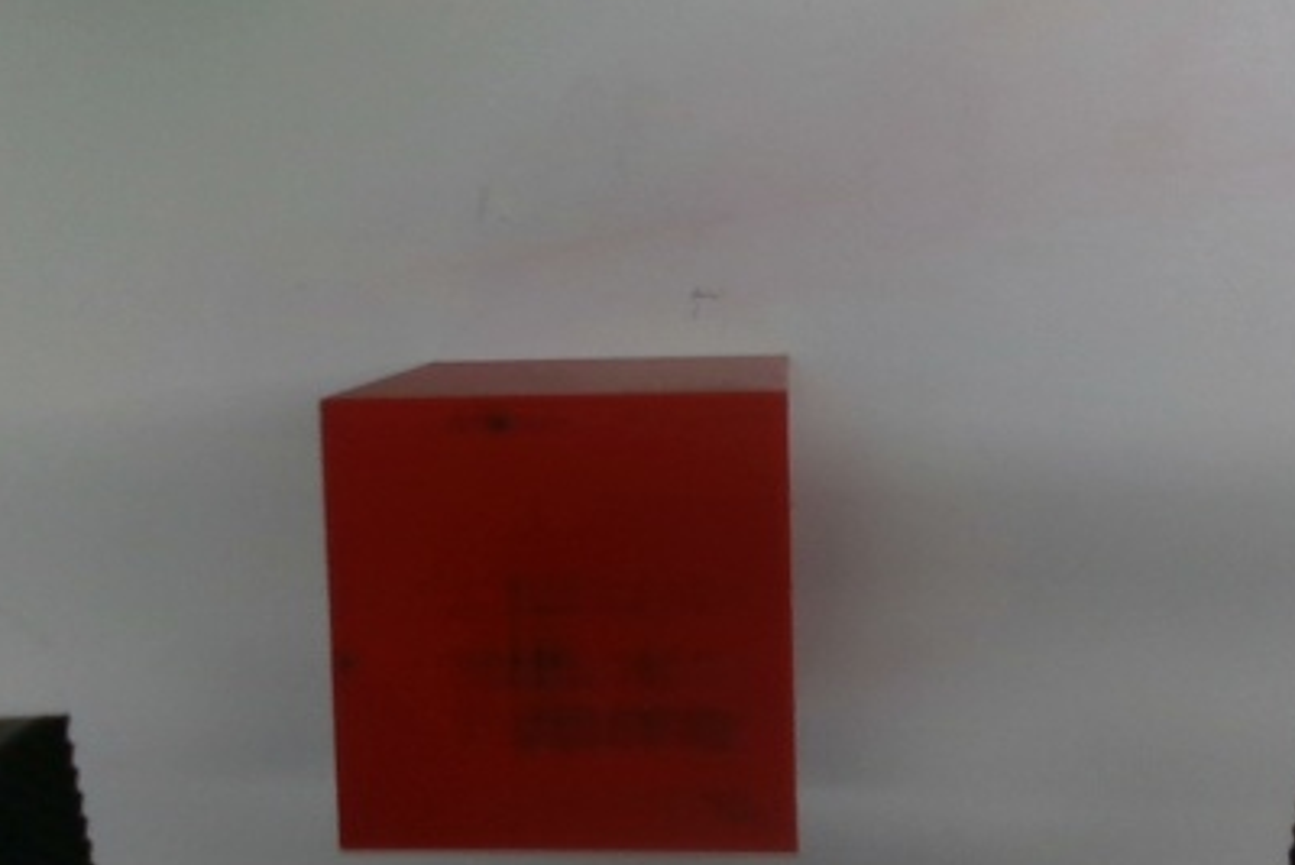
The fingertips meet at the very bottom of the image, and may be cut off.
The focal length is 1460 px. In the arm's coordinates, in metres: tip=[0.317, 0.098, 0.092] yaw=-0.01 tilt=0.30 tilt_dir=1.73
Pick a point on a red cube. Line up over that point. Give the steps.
Red cube: pixel (555, 487)
Spot straight below the gripper: (715, 742)
Gap right in the picture ~ -0.015 m
Gap up in the picture ~ 0.025 m
Picture right, in the arm's axes = (cos(yaw), sin(yaw)) = (cos(-0.01), sin(-0.01)) = (1.000, -0.010)
Picture up, in the arm's axes = (-sin(yaw), cos(yaw)) = (0.010, 1.000)
Move = gap right * picture right + gap up * picture up = -0.015 * (1.000, -0.010) + 0.025 * (0.010, 1.000) = (-0.015, 0.025) m
Goal = tip + move = (0.317, 0.098) + (-0.015, 0.025) = (0.302, 0.123) m
Length of the move = sqrt((-0.015)**2 + 0.025**2) = 0.029 m
Already lined up (within 0.02 m)? 0.029 >= 0.02, so no
